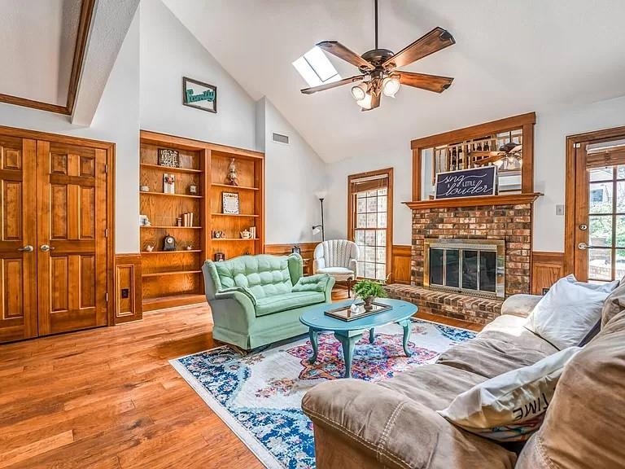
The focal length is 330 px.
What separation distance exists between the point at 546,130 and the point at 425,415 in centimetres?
448

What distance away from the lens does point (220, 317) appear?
10.7 feet

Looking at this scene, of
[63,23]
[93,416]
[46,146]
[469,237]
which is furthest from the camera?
[469,237]

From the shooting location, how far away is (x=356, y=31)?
4035mm

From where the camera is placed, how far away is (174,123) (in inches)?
197

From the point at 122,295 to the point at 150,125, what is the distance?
2.43 metres

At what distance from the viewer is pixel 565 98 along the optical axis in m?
3.89

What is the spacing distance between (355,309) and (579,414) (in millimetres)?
2285

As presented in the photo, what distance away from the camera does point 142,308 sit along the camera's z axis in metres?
4.34

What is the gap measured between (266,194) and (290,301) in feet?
10.0

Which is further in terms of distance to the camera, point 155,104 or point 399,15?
point 155,104

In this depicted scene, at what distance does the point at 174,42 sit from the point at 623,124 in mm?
5973

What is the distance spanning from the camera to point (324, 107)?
18.2ft

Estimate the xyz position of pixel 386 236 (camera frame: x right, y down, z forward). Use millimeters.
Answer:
(1335, 36, 5898)

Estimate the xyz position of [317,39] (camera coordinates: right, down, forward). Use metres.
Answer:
(0.07, -2.62, 4.42)

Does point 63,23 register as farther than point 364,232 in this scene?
No

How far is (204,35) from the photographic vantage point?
5125mm

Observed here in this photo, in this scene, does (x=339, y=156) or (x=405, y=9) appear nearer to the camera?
(x=405, y=9)

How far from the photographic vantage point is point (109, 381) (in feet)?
8.31

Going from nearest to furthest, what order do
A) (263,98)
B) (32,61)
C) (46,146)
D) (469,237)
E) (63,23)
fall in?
(63,23) < (32,61) < (46,146) < (469,237) < (263,98)

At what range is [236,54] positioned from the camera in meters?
5.20

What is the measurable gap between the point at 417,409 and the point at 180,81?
18.3ft

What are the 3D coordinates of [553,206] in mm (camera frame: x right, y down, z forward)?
(2981, -347, 4066)
